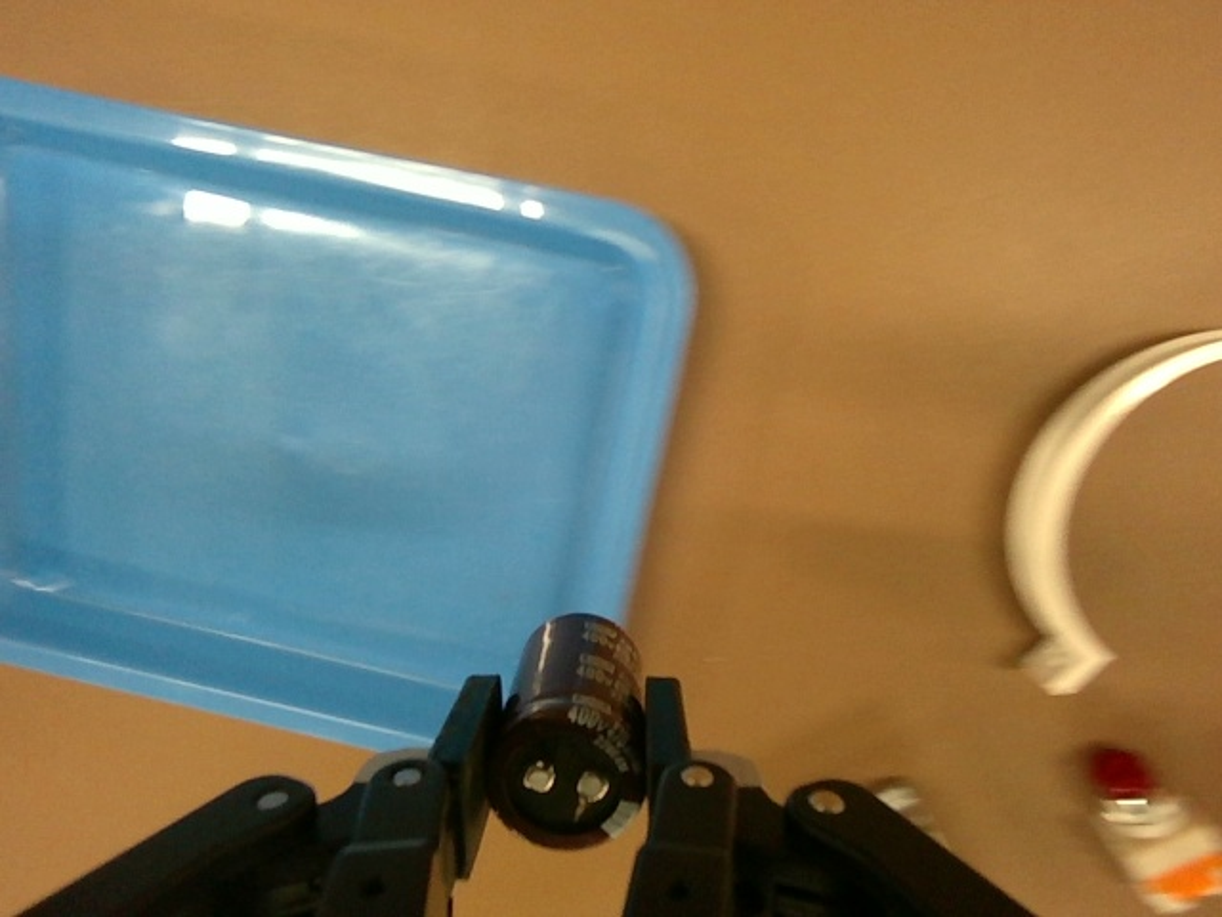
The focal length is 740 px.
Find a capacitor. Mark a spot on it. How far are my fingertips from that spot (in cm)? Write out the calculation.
Where the fingertips would meet: pixel (570, 746), depth ≈ 16.4 cm
Capacitor: pixel (568, 726), depth ≈ 13.2 cm
Forward = object depth - fingertip depth = 13.2 - 16.4 = -3.2 cm
Right of the fingertips ≈ 0.2 cm
Down from the fingertips ≈ -1.6 cm
Total distance = √(forward² + right² + down²) = √((-3.2)² + 0.2² + (-1.6)²) = 3.6 cm
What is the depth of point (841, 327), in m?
0.315
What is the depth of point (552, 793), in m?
0.134
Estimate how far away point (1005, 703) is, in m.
0.353
